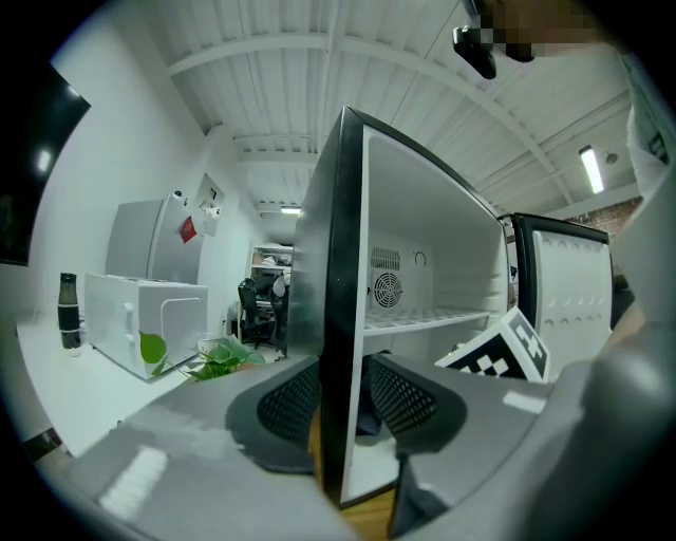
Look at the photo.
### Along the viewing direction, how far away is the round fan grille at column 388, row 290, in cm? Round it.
The depth is 36 cm.

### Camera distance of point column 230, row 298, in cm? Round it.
Depth: 237 cm.

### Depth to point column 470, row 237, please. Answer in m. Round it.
Maybe 0.34 m.

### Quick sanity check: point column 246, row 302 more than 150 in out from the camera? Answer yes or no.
no

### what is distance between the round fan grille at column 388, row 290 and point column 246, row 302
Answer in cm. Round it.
246 cm or so.

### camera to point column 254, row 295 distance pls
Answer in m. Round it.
I'd say 2.24 m.

